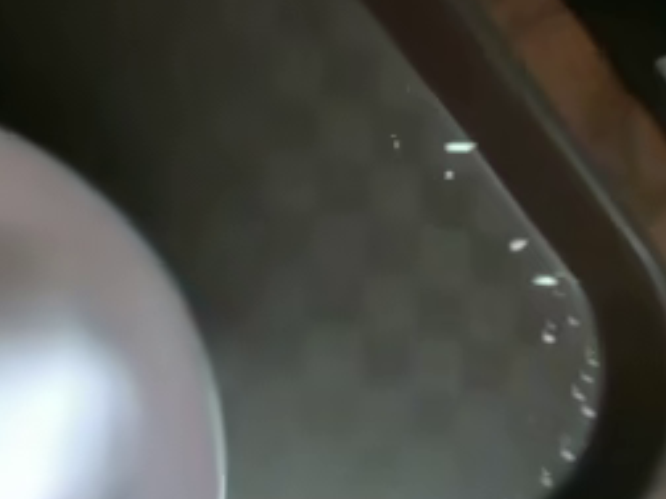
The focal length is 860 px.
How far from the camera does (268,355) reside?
0.610ft

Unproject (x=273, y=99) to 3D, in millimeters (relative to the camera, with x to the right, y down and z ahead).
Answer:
(-13, -33, 187)

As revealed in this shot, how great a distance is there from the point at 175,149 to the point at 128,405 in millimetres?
56

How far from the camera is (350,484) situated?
0.190 metres

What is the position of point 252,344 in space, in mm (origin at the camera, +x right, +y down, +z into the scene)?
(-18, 21, 185)

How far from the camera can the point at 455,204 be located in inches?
7.77

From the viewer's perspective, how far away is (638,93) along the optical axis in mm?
206

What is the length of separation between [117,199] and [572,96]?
106mm

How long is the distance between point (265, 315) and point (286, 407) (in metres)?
0.021

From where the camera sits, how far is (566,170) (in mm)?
202

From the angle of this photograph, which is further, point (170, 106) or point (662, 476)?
point (662, 476)

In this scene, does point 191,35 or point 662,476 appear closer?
point 191,35

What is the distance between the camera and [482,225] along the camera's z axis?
199mm

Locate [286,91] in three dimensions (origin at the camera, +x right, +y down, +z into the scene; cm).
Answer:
(-1.1, -3.4, 18.8)

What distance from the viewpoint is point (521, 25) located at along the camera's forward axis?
0.201 m

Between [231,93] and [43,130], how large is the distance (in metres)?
0.040

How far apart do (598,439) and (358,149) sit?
0.292 ft

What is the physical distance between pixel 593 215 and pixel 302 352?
75 mm

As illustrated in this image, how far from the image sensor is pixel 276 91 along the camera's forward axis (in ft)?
0.614

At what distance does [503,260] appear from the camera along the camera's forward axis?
0.656ft
